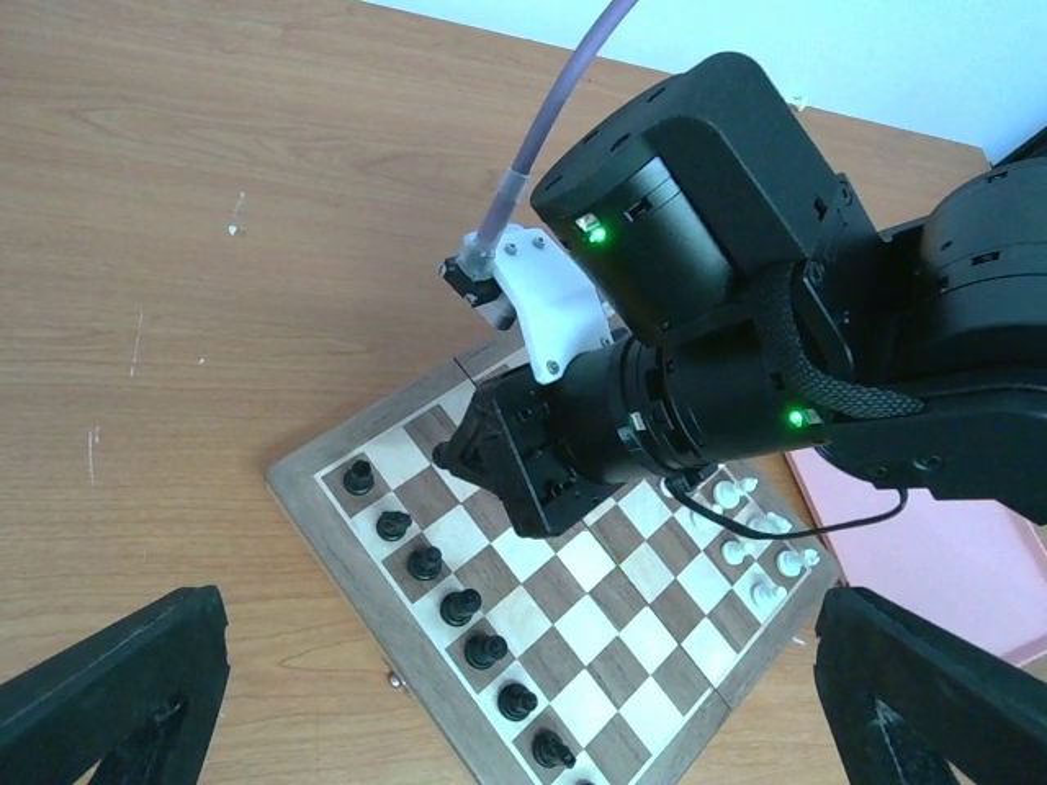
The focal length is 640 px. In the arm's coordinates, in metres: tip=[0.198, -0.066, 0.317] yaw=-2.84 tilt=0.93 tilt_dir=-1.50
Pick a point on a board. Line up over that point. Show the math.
Board: pixel (638, 636)
Spot straight below the gripper: (359, 688)
Error right in the picture ≈ 0.164 m
Error up in the picture ≈ 0.031 m
Picture right, in the arm's axes = (cos(yaw), sin(yaw)) = (cos(-2.84), sin(-2.84)) = (-0.955, -0.297)
Picture up, in the arm's axes = (-sin(yaw), cos(yaw)) = (0.297, -0.955)
Move = error right · picture right + error up · picture up = 0.164 · (-0.955, -0.297) + 0.031 · (0.297, -0.955) = (-0.147, -0.078) m
Target = tip + move = (0.198, -0.066) + (-0.147, -0.078) = (0.051, -0.144) m
Length of the move = √((-0.147)² + (-0.078)²) = 0.166 m
Already lined up (within 0.02 m)? 0.166 ≥ 0.02, so no
